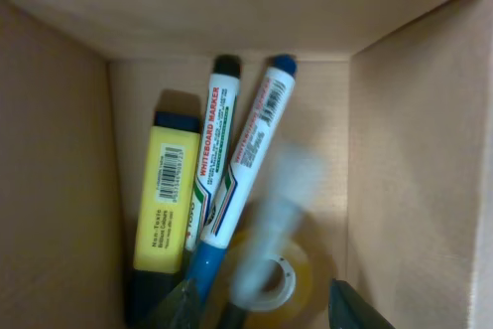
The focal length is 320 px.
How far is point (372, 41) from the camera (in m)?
0.146
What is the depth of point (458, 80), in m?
0.099
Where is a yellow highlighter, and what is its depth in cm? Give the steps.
Location: (175, 137)
Edges: (139, 217), (186, 224)
Size in pixels = sqrt((186 - 139)^2 + (224 - 217)^2) = 48 px
Real size: about 2.4 cm
Depth = focal length * real size / size in pixels = 320 * 2.4 / 48 = 16.0 cm
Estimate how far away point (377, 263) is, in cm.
15.9
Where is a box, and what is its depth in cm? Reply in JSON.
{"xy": [437, 107], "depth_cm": 10.9}
